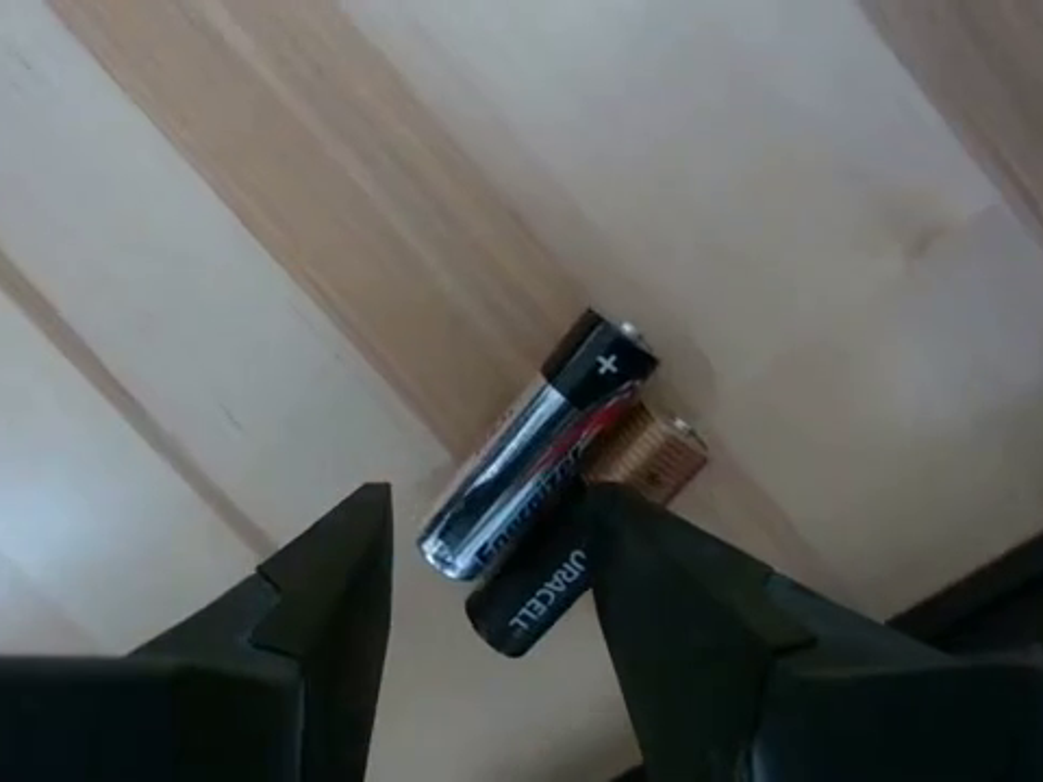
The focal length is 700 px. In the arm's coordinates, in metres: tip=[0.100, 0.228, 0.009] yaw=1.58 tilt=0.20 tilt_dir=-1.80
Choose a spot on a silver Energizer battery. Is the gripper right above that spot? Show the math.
Silver Energizer battery: pixel (600, 361)
Spot straight below the gripper: (494, 512)
Error right in the image ≈ 0.014 m
Error up in the image ≈ 0.024 m
Image right, in the arm's axes = (cos(yaw), sin(yaw)) = (cos(1.58), sin(1.58)) = (-0.009, 1.000)
Image up, in the arm's axes = (-sin(yaw), cos(yaw)) = (-1.000, -0.009)
Move = error right × image right + error up × image up = 0.014 × (-0.009, 1.000) + 0.024 × (-1.000, -0.009) = (-0.024, 0.014) m
New position = tip + move = (0.100, 0.228) + (-0.024, 0.014) = (0.076, 0.242) m
Length of the move = √((-0.024)² + 0.014²) = 0.028 m
Lined up (within 0.02 m)? 0.028 ≥ 0.02, so no
